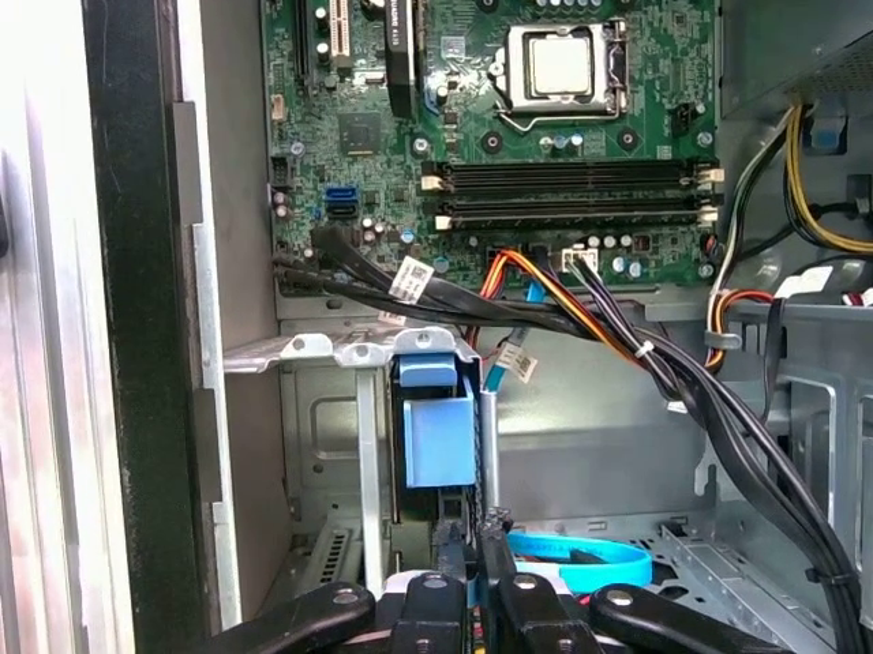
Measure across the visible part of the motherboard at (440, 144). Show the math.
Physical span ≈ 24.3 cm
Endpoints: (269, 144), (715, 144)
Span in the image = 715 - 269 = 446 px
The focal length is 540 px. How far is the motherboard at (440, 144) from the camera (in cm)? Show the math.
Distance from the camera = focal length * physical span / span in the image = 540 * 24.3 / 446 = 29.4 cm
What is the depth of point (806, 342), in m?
0.23
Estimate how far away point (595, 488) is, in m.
0.33
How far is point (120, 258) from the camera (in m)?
0.14
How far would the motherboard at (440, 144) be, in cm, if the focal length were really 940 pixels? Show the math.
Distance from the camera = focal length * physical span / span in the image = 940 * 24.3 / 446 = 51.2 cm
